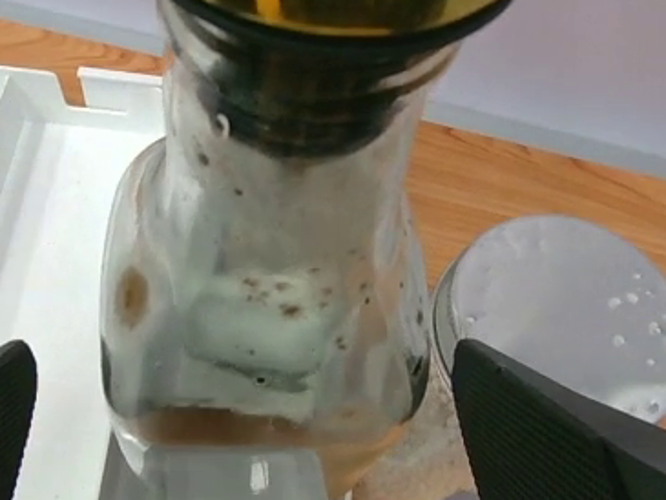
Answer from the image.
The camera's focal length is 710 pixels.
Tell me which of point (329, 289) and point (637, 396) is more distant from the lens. point (637, 396)
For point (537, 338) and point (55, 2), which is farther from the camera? point (55, 2)
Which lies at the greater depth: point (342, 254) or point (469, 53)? point (469, 53)
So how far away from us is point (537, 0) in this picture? about 35.2 cm
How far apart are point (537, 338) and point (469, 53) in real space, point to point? about 25.5 cm
